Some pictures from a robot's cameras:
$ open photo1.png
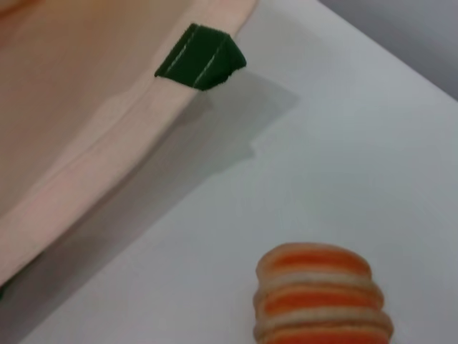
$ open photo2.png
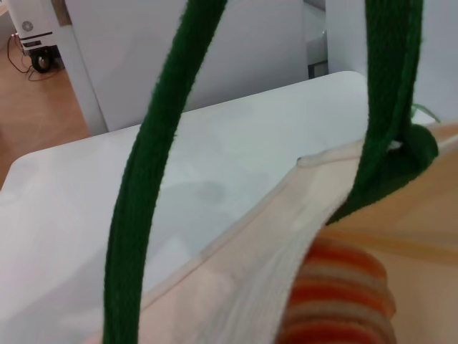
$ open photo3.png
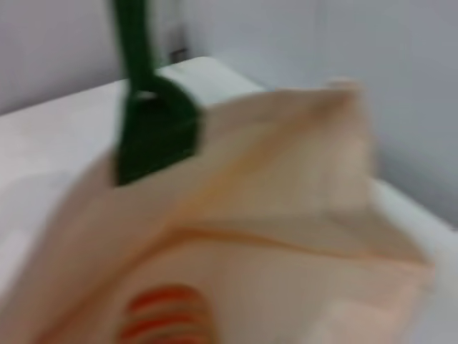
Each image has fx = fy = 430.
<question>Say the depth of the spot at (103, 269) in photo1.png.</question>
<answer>266 mm</answer>
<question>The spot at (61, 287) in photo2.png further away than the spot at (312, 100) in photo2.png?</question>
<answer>No</answer>
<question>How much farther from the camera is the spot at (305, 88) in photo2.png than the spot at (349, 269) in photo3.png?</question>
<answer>317 mm</answer>
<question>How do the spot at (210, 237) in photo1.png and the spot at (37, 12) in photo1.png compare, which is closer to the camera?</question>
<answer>The spot at (210, 237) in photo1.png</answer>
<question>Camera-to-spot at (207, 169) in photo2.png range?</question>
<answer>532 mm</answer>
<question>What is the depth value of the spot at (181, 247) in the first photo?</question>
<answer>276 mm</answer>
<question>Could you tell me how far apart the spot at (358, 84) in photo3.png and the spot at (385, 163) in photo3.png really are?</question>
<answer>90 mm</answer>
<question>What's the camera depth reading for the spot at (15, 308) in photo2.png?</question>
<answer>414 mm</answer>
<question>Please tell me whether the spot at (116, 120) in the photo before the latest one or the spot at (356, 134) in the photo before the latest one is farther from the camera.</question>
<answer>The spot at (116, 120) in the photo before the latest one</answer>
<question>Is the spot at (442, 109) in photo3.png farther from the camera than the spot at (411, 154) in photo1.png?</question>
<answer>Yes</answer>
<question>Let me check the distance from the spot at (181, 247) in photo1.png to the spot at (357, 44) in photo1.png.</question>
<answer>238 mm</answer>
